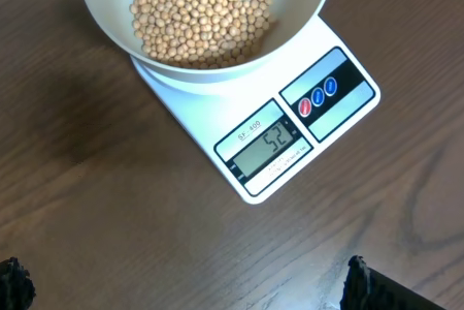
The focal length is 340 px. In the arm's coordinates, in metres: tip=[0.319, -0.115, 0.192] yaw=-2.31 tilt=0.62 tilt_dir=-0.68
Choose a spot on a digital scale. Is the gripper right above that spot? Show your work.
Digital scale: at (263, 119)
Where the gripper would land: (198, 240)
Error right in the picture ≈ 0.055 m
Error up in the picture ≈ 0.103 m
Picture right, in the arm's axes = (cos(yaw), sin(yaw)) = (cos(-2.31), sin(-2.31)) = (-0.674, -0.739)
Picture up, in the arm's axes = (-sin(yaw), cos(yaw)) = (0.739, -0.674)
Move = error right × picture right + error up × picture up = 0.055 × (-0.674, -0.739) + 0.103 × (0.739, -0.674) = (0.039, -0.110) m
New position = tip + move = (0.319, -0.115) + (0.039, -0.110) = (0.358, -0.225) m
Distance to move = √(0.039² + (-0.110)²) = 0.117 m
Lined up (within 0.02 m)? 0.117 ≥ 0.02, so no
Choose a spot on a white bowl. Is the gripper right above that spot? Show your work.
White bowl: at (105, 8)
Where the gripper would land: (198, 240)
Error right in the picture ≈ -0.067 m
Error up in the picture ≈ 0.167 m
Picture right, in the arm's axes = (cos(yaw), sin(yaw)) = (cos(-2.31), sin(-2.31)) = (-0.674, -0.739)
Picture up, in the arm's axes = (-sin(yaw), cos(yaw)) = (0.739, -0.674)
Move = error right × picture right + error up × picture up = -0.067 × (-0.674, -0.739) + 0.167 × (0.739, -0.674) = (0.169, -0.063) m
New position = tip + move = (0.319, -0.115) + (0.169, -0.063) = (0.488, -0.178) m
Distance to move = √(0.169² + (-0.063)²) = 0.180 m
Lined up (within 0.02 m)? 0.180 ≥ 0.02, so no
